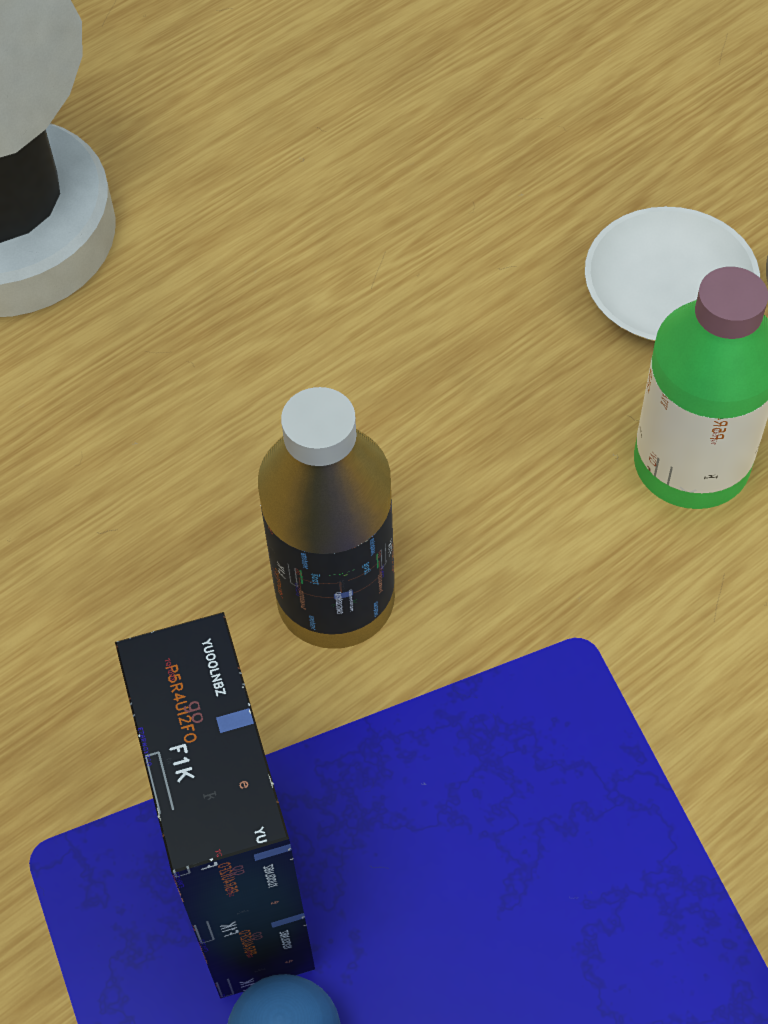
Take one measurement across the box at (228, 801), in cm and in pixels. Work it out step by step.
Real span ≈ 4.1 cm
Endpoints: (159, 822), (274, 789)
Apparent span = sqrt((274 - 159)^2 + (822 - 789)^2) = 120 px
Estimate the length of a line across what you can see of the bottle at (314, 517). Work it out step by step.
Real span ≈ 5.5 cm
Endpoints: (263, 520), (391, 514)
Apparent span = sqrt((391 - 263)^2 + (520 - 514)^2) = 128 px
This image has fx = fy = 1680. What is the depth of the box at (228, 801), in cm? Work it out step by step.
Distance from the camera = focal length * real span / apparent span = 1680 * 4.1 / 120 = 57.4 cm
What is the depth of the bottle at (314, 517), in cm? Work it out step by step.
Distance from the camera = focal length * real span / apparent span = 1680 * 5.5 / 128 = 72.2 cm
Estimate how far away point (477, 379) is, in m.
0.875
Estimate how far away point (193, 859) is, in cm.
57.7
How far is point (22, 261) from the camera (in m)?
0.877
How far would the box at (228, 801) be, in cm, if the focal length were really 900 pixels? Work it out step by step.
Distance from the camera = focal length * real span / apparent span = 900 * 4.1 / 120 = 30.7 cm
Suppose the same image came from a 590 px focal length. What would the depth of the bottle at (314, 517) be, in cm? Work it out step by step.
Distance from the camera = focal length * real span / apparent span = 590 * 5.5 / 128 = 25.4 cm
